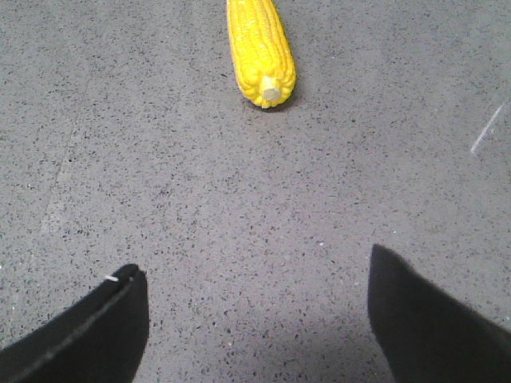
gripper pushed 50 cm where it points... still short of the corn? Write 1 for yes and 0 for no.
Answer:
0
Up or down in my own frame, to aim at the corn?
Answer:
up
